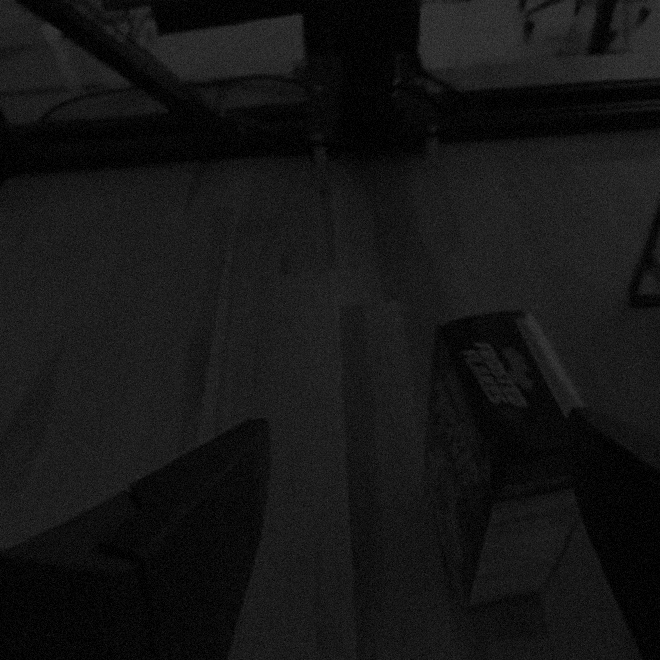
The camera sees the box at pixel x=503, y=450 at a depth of 0.198 metres.
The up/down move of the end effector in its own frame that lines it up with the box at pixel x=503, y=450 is 0.051 metres down.
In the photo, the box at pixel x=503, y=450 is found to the right of the gripper.
